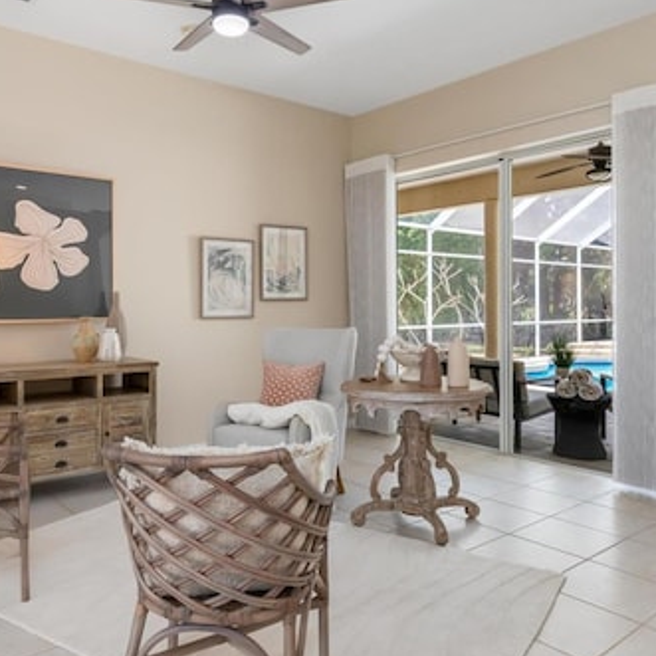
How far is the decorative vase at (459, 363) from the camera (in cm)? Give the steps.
Opposite edges: (458, 338), (458, 388)
Real size ≈ 27.2 cm
Apparent size = 388 − 338 = 50 px
Focal length ≈ 620 px
Distance = focal length × real size ÷ apparent size = 620 × 27.2 ÷ 50 = 337.3 cm
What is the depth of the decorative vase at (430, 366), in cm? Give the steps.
Opposite edges: (430, 344), (431, 388)
Real size ≈ 24.0 cm
Apparent size = √((431 − 430)² + (388 − 344)²) = 44 px
Distance = focal length × real size ÷ apparent size = 620 × 24.0 ÷ 44 = 338.2 cm
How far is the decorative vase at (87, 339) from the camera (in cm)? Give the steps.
Opposite edges: (88, 317), (82, 362)
Real size ≈ 30.6 cm
Apparent size = √((88 − 82)² + (362 − 317)²) = 45 px
Distance = focal length × real size ÷ apparent size = 620 × 30.6 ÷ 45 = 421.6 cm
